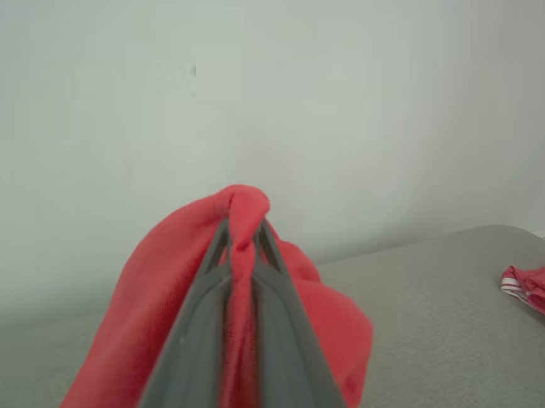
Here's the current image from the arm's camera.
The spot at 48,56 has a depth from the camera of 28 cm.
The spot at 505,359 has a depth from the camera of 37 cm.
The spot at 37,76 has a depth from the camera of 28 cm.
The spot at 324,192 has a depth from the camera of 55 cm.
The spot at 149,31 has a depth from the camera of 31 cm.
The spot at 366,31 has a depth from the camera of 43 cm.
